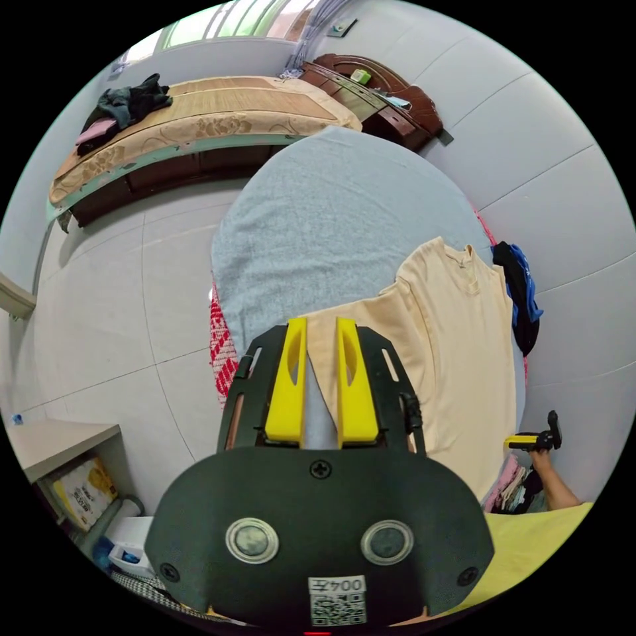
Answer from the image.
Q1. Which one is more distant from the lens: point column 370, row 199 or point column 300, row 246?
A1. point column 370, row 199

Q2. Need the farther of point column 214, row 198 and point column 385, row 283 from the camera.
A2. point column 214, row 198

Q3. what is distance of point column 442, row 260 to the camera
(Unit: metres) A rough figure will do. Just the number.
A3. 0.38

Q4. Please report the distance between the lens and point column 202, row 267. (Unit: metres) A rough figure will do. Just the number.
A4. 1.04

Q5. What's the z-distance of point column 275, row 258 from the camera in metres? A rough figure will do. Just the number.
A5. 0.22

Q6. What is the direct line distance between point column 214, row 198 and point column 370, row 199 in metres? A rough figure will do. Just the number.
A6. 1.44

